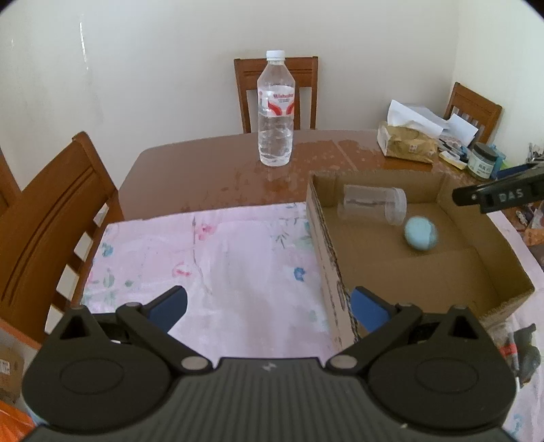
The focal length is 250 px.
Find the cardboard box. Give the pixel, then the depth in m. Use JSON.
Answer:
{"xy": [326, 258], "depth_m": 0.247}

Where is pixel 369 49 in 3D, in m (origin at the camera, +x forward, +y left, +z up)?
(0.963, -0.505, 0.906)

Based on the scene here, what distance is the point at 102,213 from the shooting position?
432 mm

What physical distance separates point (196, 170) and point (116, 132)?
98.3 cm

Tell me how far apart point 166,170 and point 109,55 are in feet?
3.068

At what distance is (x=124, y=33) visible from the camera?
0.753 metres

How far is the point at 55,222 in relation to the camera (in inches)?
12.67

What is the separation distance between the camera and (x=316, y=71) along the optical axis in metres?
1.002

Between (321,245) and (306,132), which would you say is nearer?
(321,245)

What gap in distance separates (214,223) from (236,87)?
962 mm

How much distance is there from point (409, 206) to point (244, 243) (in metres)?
0.273

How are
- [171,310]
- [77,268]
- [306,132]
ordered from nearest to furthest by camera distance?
1. [171,310]
2. [77,268]
3. [306,132]

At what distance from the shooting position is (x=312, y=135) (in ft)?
1.931

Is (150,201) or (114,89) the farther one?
(114,89)

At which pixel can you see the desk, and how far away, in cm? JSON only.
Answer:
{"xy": [204, 163], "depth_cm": 50.0}

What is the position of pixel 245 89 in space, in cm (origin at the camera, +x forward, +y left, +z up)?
(101.4, 10.3, 62.7)

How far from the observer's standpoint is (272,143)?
447 millimetres

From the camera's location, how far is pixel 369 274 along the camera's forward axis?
27.7 centimetres

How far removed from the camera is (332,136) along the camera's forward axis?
1.923 ft
